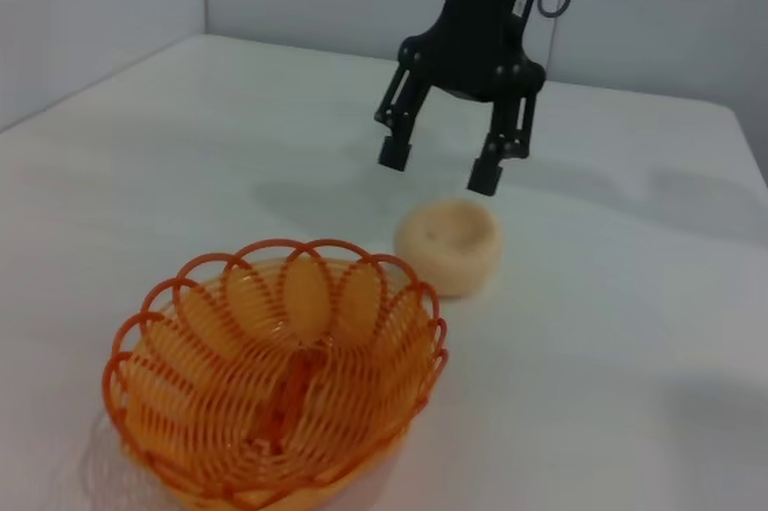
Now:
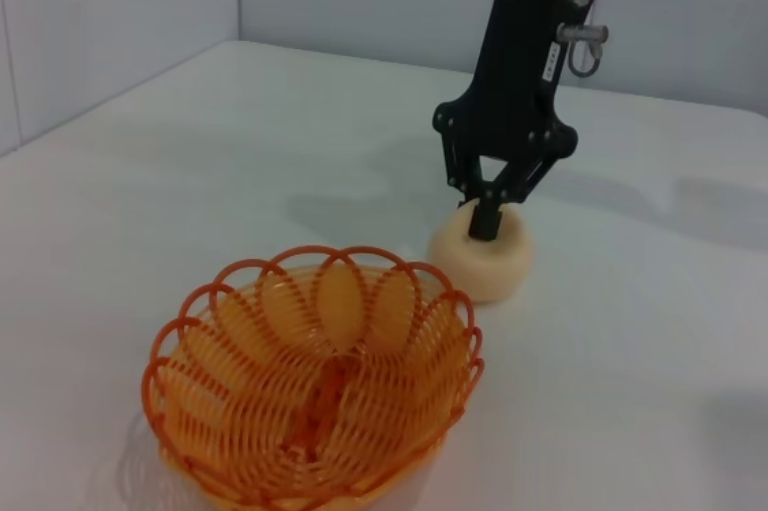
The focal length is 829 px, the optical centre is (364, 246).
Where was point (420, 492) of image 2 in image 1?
[386, 483]
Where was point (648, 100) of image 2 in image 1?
[615, 93]
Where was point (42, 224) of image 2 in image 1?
[5, 219]
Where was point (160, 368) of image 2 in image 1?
[122, 363]
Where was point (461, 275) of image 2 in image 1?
[428, 268]
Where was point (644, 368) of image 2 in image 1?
[608, 357]
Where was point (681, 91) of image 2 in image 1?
[647, 85]
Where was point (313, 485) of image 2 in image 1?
[277, 478]
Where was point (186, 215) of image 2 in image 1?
[152, 210]
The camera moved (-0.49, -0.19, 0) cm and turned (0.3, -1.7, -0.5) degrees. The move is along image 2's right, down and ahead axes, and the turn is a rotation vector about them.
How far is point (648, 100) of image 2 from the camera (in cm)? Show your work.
Same point in image 1: (615, 93)
Lens distortion: small
Without the rotation = (615, 93) rotated by (-0.3, 1.7, 0.5) degrees = (643, 98)
Shift in x = 643 - 648 = -5 px, too small to triangulate
Depth by eye ≈ 82.4 cm
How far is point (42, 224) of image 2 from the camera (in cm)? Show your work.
Same point in image 1: (5, 219)
Lens distortion: small
Without the rotation = (5, 219) rotated by (-0.3, 1.7, 0.5) degrees = (34, 221)
Shift in x = 34 - 42 = -8 px, too small to triangulate
Depth by eye ≈ 50.7 cm
